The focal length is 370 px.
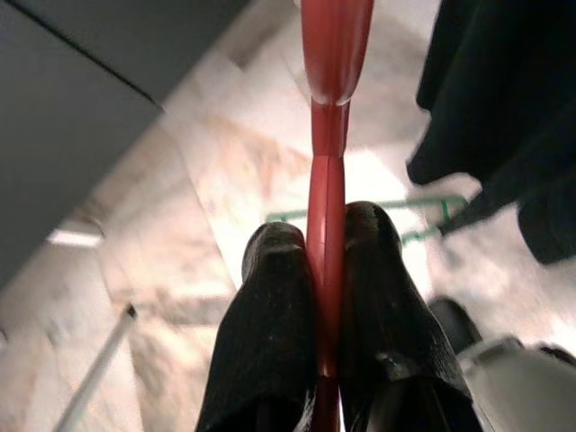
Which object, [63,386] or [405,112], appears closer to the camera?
[405,112]

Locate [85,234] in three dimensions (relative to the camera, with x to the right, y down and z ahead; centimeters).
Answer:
(-47.7, 4.3, 83.0)

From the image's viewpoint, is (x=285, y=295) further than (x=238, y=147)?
No

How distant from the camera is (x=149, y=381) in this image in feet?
2.582

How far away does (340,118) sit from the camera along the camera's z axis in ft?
0.269

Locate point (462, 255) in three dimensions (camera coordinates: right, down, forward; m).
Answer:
(0.287, 0.067, 0.613)

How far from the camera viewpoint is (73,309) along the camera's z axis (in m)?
0.876

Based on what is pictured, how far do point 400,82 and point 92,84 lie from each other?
53.0 cm

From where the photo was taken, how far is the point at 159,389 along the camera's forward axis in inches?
30.61

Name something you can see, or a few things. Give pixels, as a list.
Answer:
- red hanger (328, 108)

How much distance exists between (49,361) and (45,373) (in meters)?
0.031

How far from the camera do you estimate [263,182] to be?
762 millimetres

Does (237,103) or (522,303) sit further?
(237,103)

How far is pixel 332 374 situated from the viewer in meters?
0.068

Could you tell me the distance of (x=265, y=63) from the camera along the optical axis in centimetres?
81.5

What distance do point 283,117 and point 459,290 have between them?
47.9 centimetres

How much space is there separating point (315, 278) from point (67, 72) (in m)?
0.492

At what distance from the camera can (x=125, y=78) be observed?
498 millimetres
